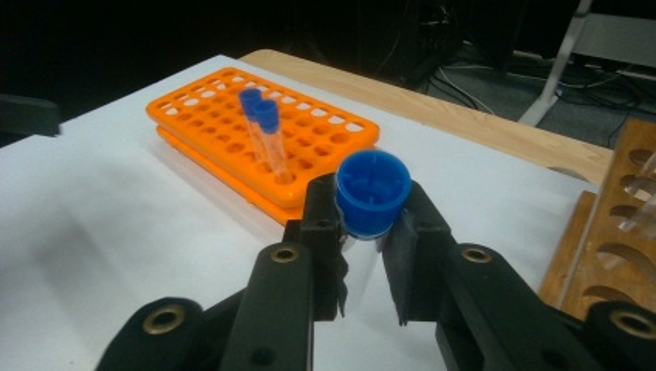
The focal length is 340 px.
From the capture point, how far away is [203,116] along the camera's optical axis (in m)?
0.35

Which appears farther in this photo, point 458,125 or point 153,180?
point 458,125

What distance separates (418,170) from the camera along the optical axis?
1.098 ft

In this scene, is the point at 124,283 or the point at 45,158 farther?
the point at 45,158

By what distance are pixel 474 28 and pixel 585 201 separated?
189.4 centimetres

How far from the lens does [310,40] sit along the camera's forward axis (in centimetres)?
157.9

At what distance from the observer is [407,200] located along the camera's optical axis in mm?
87

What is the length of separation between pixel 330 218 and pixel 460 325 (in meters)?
0.04

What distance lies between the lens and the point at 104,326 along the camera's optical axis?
23.8 centimetres

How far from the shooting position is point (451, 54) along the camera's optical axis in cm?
195.1

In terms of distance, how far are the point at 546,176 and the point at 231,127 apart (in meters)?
0.31

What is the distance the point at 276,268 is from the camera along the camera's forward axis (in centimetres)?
6.6

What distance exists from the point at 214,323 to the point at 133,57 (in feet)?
3.97

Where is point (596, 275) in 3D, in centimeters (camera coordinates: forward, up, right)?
(14.8, -4.1, 12.0)

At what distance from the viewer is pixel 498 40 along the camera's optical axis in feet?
5.02

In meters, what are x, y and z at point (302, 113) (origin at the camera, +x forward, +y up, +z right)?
(0.338, 0.072, -0.025)

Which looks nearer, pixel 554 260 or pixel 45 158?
pixel 554 260

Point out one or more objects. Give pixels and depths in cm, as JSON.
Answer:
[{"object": "blue-capped test tube", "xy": [373, 189], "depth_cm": 9.2}]
